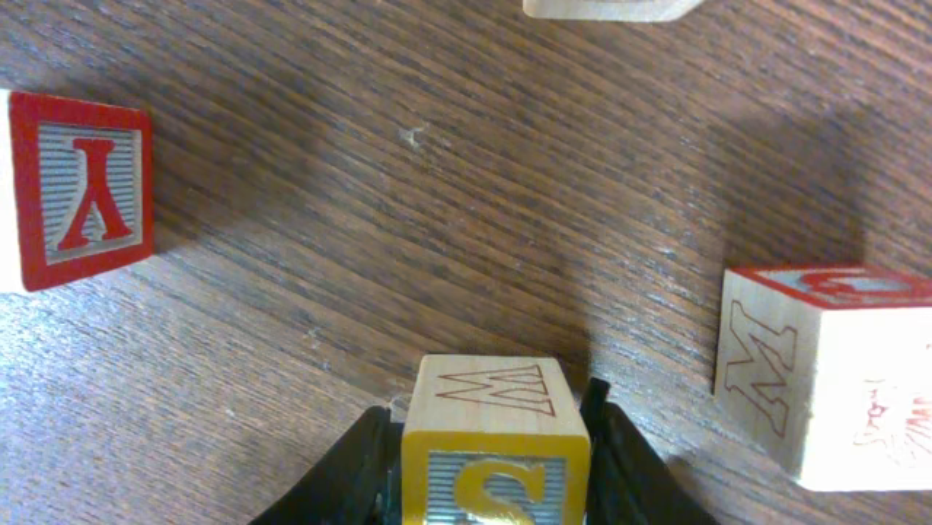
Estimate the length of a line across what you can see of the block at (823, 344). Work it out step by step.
True size ~ 4.0 cm
Edge pixels: (823, 267), (823, 489)
Size in pixels = 489 - 267 = 222 px
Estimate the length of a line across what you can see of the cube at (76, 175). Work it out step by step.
True size ~ 2.9 cm
Edge pixels: (76, 101), (76, 279)
Size in pixels = 279 - 101 = 178 px
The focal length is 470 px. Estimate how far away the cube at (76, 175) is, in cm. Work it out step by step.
Distance from the camera = focal length * true size / size in pixels = 470 * 2.9 / 178 = 7.7 cm
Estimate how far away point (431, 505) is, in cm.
7.6
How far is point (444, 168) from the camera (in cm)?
9.5
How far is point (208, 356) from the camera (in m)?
0.104
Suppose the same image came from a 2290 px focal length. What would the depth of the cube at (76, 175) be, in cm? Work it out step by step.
Distance from the camera = focal length * true size / size in pixels = 2290 * 2.9 / 178 = 37.3 cm
